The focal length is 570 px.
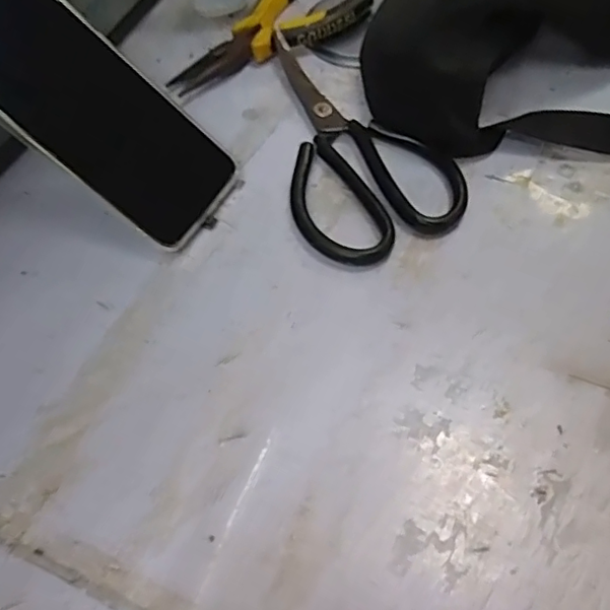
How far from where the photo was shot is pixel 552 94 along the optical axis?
1.292 ft

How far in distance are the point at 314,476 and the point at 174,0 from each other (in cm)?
38.6

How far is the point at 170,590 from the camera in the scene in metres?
0.254

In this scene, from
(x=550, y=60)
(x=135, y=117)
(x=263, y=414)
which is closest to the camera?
(x=263, y=414)

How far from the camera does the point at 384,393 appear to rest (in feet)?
0.964

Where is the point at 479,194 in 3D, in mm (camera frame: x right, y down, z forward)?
(108, -68, 353)

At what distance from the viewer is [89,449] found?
290mm

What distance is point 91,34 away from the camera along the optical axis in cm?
33.4

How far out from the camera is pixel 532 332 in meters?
0.307

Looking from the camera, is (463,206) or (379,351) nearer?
(379,351)

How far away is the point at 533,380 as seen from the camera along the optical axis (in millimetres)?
293

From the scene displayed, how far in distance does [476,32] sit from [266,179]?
14.9 cm

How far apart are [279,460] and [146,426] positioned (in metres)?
0.071

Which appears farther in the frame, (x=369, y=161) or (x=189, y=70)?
(x=189, y=70)

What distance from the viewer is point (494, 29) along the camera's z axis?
33.3 centimetres

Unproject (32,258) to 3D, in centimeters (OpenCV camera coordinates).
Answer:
(-15.9, -2.7, 34.7)

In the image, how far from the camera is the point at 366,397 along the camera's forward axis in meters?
0.293

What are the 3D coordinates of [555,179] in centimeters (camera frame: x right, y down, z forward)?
(15.9, -7.9, 35.8)

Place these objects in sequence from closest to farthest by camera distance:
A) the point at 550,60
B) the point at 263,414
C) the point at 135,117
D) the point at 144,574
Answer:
the point at 144,574, the point at 263,414, the point at 135,117, the point at 550,60

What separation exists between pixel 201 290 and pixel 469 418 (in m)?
0.163

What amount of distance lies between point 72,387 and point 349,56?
29.2 centimetres

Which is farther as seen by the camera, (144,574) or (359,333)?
(359,333)

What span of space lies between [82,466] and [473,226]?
0.827ft
